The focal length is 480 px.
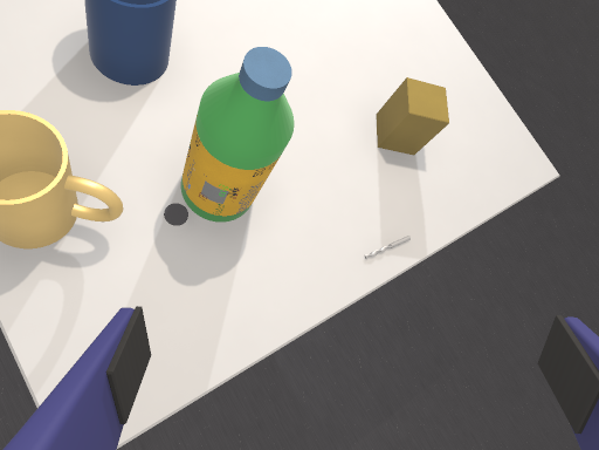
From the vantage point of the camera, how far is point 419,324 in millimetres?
1193

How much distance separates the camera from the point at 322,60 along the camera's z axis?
0.535 m

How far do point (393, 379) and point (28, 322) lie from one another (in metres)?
0.919

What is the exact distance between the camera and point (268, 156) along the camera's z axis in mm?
328

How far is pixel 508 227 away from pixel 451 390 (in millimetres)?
519

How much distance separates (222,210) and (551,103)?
1.629 metres

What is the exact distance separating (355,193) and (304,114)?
0.323 ft

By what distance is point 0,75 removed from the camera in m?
0.410

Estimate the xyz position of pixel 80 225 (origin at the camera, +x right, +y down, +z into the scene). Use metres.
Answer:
(-0.176, 0.000, 0.387)

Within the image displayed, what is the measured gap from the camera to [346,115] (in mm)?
518

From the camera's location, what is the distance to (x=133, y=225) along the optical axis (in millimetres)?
401

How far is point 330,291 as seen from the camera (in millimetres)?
438

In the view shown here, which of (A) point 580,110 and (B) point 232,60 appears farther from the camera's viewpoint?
(A) point 580,110

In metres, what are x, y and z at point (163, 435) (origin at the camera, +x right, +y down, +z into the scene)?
(-0.261, 0.402, 0.925)

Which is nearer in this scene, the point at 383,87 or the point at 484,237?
the point at 383,87

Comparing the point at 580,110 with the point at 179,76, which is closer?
the point at 179,76

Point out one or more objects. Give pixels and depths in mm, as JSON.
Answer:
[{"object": "bottle", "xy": [238, 136], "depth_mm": 313}, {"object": "coin", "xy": [176, 215], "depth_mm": 414}, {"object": "block", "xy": [412, 116], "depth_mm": 462}, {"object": "mug", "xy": [31, 174], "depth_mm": 385}]

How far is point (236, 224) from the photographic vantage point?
432 mm
